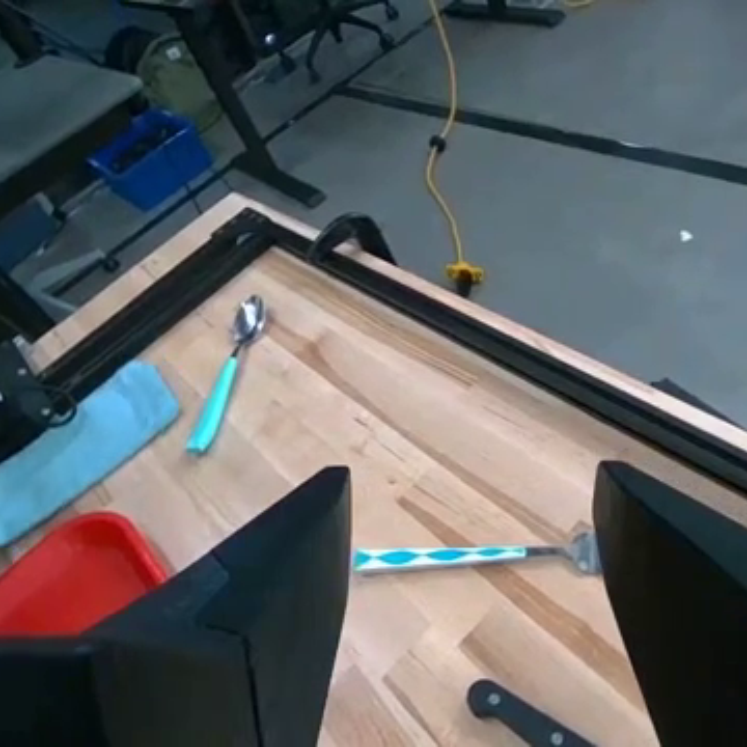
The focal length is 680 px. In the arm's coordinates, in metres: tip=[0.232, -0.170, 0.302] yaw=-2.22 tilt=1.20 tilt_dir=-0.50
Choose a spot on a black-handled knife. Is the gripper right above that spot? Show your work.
Black-handled knife: at (492, 704)
Spot straight below the gripper: below the image
Gap right in the image ≈ -0.076 m
Gap up in the image ≈ 0.083 m
Image right, in the arm's axes = (cos(yaw), sin(yaw)) = (cos(-2.22), sin(-2.22)) = (-0.605, -0.797)
Image up, in the arm's axes = (-sin(yaw), cos(yaw)) = (0.797, -0.605)
Move = gap right × image right + gap up × image up = -0.076 × (-0.605, -0.797) + 0.083 × (0.797, -0.605) = (0.112, 0.010) m
Target = tip + move = (0.232, -0.170) + (0.112, 0.010) = (0.344, -0.160) m
Length of the move = √(0.112² + 0.010²) = 0.112 m
Lined up (within 0.02 m)? 0.112 ≥ 0.02, so no
